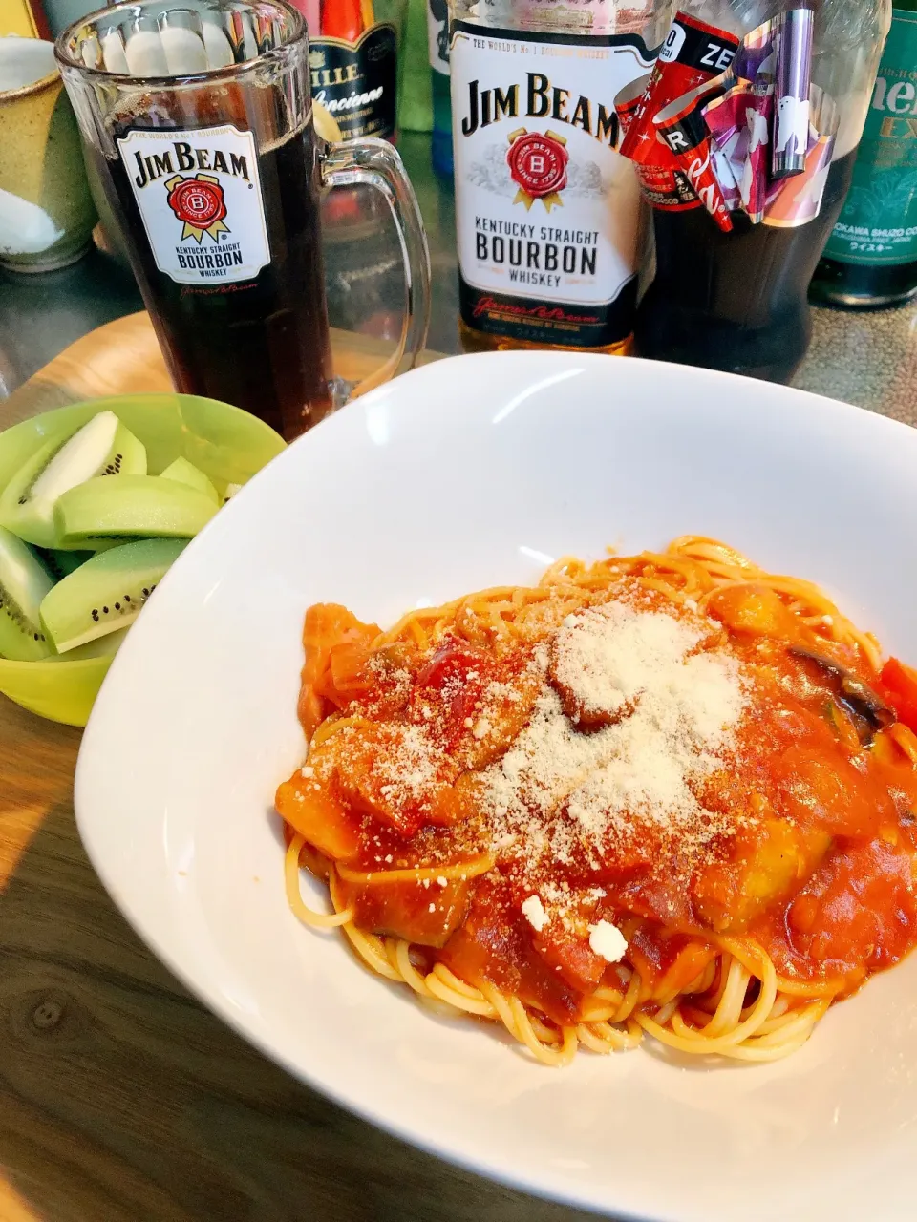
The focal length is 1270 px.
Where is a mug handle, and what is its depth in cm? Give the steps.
Position in the image: (411, 240)
Edge pixels: (367, 137), (411, 367)
Apparent size = √((411 - 367)² + (367 - 137)²) = 234 px
Real size ≈ 8.2 cm
Distance from the camera = focal length · real size / apparent size = 1270 · 8.2 / 234 = 44.5 cm
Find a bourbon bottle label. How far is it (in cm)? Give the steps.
Position in the image: (544, 184)
Edge pixels: (532, 31), (557, 344)
Apparent size = √((557 - 532)² + (344 - 31)²) = 314 px
Real size ≈ 10.5 cm
Distance from the camera = focal length · real size / apparent size = 1270 · 10.5 / 314 = 42.5 cm
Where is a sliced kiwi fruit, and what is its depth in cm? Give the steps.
Position in the image: (130, 511)
Edge pixels: (53, 516), (217, 505)
Apparent size = √((217 - 53)² + (516 - 505)²) = 164 px
Real size ≈ 4.7 cm
Distance from the camera = focal length · real size / apparent size = 1270 · 4.7 / 164 = 36.4 cm
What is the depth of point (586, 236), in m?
0.433
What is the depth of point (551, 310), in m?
0.459
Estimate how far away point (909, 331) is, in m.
0.542
